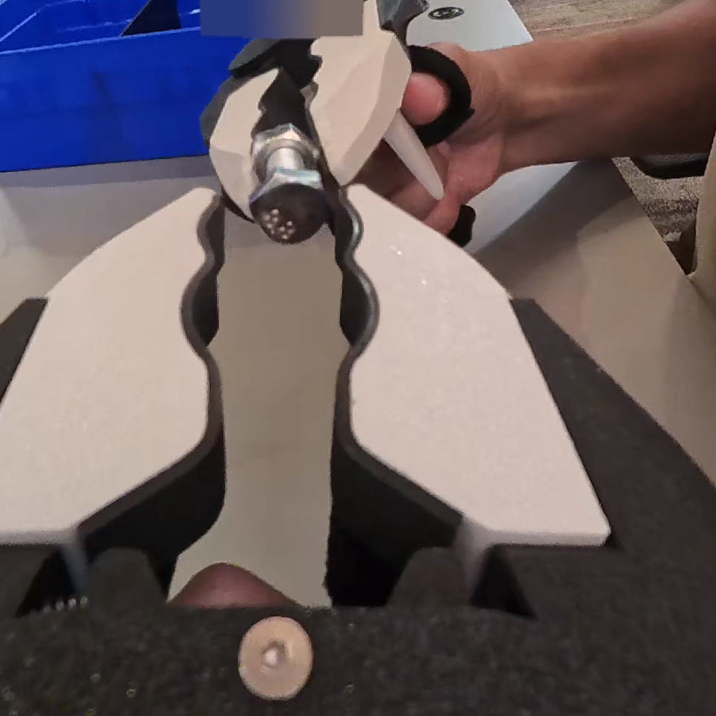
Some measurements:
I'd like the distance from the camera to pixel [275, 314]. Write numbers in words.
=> Thirty-two centimetres
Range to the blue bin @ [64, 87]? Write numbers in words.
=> Thirty-eight centimetres
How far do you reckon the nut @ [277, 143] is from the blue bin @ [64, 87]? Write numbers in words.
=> Thirty-three centimetres
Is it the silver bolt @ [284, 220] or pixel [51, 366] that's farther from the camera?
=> The silver bolt @ [284, 220]
